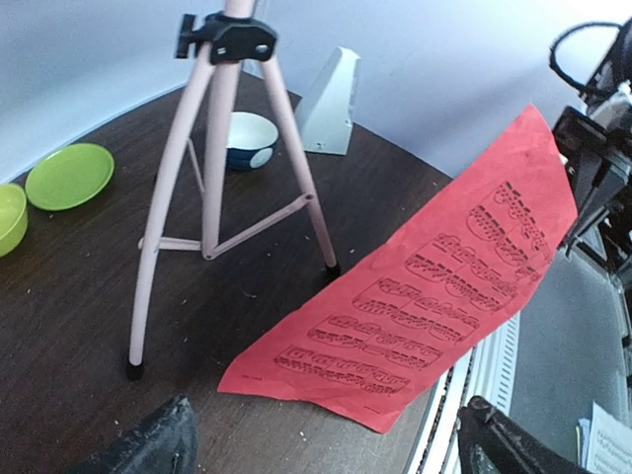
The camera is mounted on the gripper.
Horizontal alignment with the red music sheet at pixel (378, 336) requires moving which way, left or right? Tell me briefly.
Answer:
Easy: right.
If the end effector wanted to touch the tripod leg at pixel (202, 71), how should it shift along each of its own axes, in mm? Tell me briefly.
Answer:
81 millimetres left, 114 millimetres up and 151 millimetres forward.
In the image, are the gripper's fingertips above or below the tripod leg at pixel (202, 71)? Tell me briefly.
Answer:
In the image, the gripper's fingertips are below the tripod leg at pixel (202, 71).
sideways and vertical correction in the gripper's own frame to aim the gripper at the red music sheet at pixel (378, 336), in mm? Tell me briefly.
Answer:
Shift 40 millimetres right and 80 millimetres down.
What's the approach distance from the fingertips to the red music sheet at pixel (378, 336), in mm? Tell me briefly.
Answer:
138 millimetres in the pointing direction.
